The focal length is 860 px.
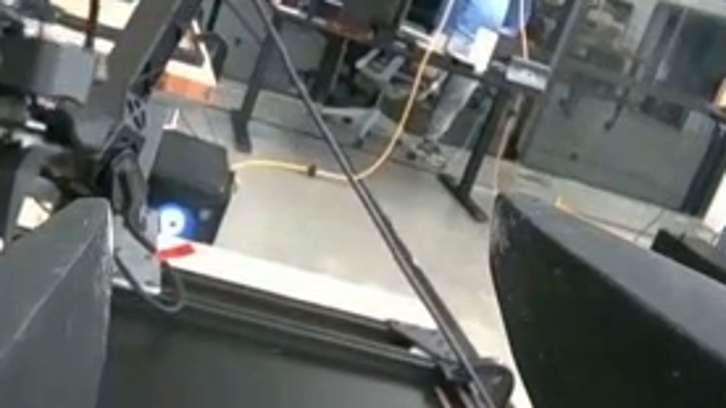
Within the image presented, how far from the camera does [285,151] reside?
15.330 ft

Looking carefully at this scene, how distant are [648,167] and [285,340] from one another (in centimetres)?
470.0

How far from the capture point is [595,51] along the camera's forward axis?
4.871 metres

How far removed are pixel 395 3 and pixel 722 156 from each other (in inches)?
89.11

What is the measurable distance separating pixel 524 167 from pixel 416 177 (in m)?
0.617

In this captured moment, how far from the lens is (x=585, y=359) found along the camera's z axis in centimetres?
9.0

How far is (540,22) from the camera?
4.684 m

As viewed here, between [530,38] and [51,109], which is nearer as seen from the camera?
[51,109]

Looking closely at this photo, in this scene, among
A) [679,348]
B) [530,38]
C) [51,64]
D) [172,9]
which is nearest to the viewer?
[679,348]

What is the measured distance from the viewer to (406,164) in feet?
16.232

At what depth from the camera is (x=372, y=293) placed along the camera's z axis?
98.4 centimetres

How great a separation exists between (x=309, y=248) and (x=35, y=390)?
3.480 m

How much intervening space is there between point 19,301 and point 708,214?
5.595m

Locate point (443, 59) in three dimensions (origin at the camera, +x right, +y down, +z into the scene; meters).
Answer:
(0.389, -0.730, 4.335)

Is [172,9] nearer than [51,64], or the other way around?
[51,64]

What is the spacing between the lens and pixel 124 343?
72.5 cm

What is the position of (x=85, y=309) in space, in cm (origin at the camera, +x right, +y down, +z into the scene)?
(-3.0, 1.1, 9.0)

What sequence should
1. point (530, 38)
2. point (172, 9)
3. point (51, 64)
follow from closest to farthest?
point (51, 64) < point (172, 9) < point (530, 38)

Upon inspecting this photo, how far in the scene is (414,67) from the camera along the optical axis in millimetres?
4364

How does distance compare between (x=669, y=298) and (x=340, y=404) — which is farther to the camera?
(x=340, y=404)

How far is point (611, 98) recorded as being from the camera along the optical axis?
4.997 metres

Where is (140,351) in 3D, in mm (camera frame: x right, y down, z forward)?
(-190, 124, 726)

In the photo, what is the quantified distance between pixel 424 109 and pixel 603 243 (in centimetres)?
456.5
